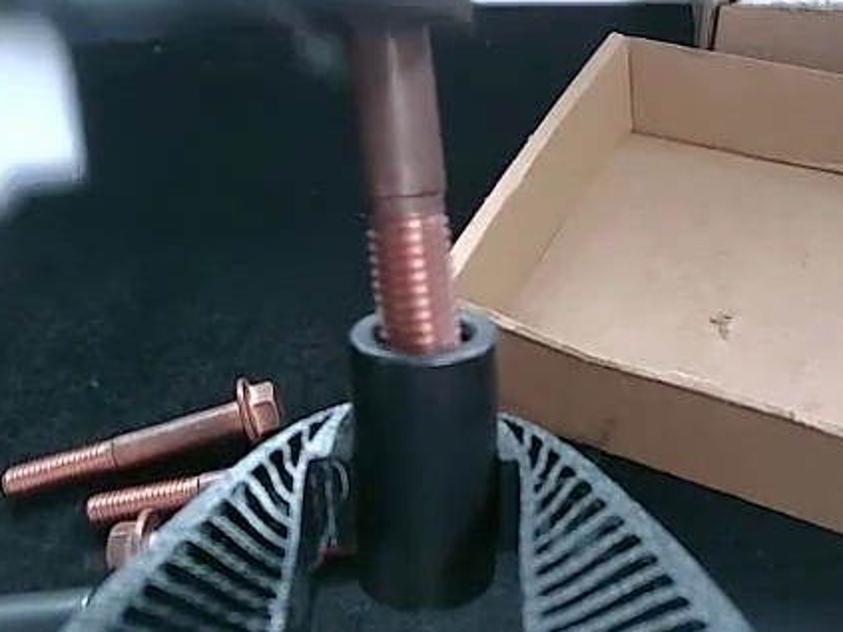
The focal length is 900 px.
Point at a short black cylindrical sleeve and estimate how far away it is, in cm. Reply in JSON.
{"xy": [423, 463], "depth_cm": 11.0}
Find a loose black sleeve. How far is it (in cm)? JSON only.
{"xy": [8, 631], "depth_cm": 21.0}
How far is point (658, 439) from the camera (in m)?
0.241
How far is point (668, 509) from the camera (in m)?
0.243
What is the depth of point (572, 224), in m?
0.319
